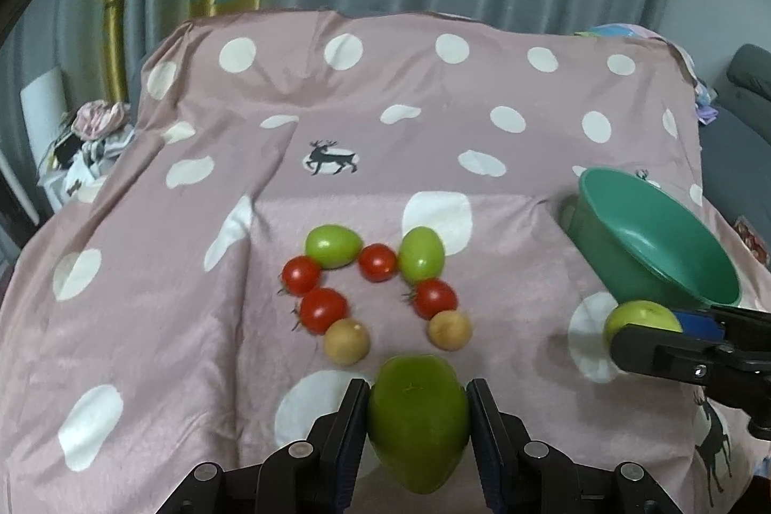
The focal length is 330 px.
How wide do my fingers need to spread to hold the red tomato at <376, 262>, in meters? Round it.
Somewhere near 0.03 m.
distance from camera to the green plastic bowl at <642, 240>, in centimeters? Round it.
Maybe 34 cm.
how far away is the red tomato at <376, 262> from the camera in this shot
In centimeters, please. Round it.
23 cm from the camera.
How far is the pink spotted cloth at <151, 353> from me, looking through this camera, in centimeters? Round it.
Close to 17 cm.
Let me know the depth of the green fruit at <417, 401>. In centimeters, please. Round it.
Roughly 10 cm.
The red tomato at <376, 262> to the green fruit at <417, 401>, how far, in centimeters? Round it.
The distance is about 15 cm.
